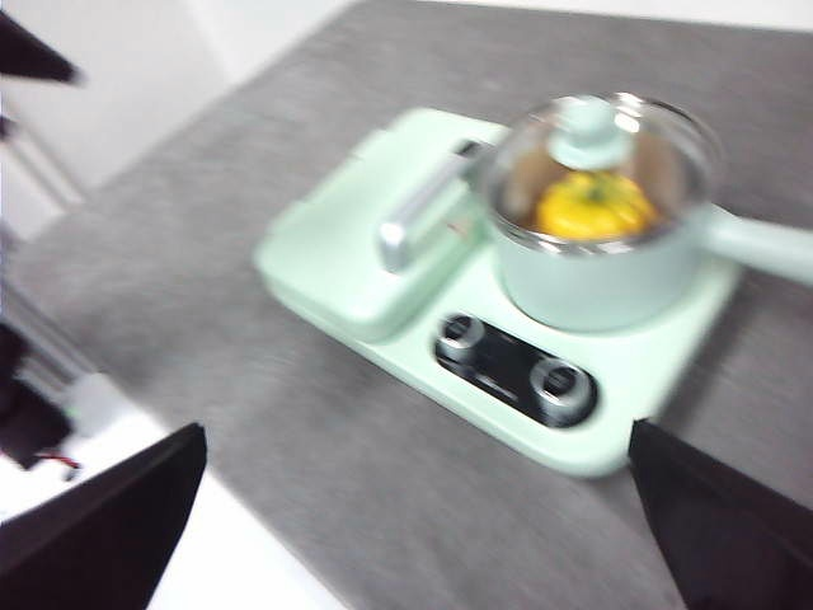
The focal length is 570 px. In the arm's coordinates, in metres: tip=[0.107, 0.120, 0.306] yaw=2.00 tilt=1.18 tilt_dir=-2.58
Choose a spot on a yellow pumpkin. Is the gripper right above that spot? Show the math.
Yellow pumpkin: at (591, 203)
Going straight down, the gripper lands: below the picture
Gap right in the picture ≈ 0.081 m
Gap up in the picture ≈ 0.288 m
Picture right, in the arm's axes = (cos(yaw), sin(yaw)) = (cos(2.00), sin(2.00)) = (-0.416, 0.909)
Picture up, in the arm's axes = (-sin(yaw), cos(yaw)) = (-0.909, -0.416)
Move = gap right · picture right + gap up · picture up = 0.081 · (-0.416, 0.909) + 0.288 · (-0.909, -0.416) = (-0.295, -0.046) m
Target = tip + move = (0.107, 0.120) + (-0.295, -0.046) = (-0.188, 0.074) m
Distance to move = √((-0.295)² + (-0.046)²) = 0.299 m
Lined up (within 0.02 m)? 0.299 ≥ 0.02, so no
